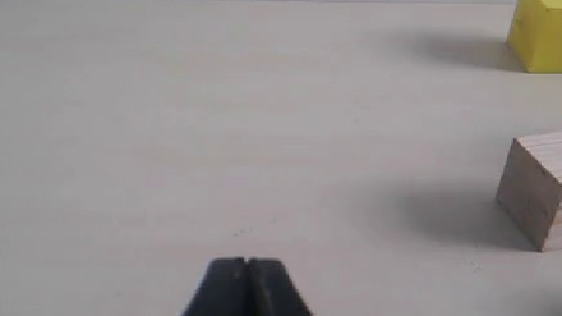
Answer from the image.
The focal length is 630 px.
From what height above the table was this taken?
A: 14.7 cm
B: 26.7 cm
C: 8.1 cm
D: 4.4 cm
B
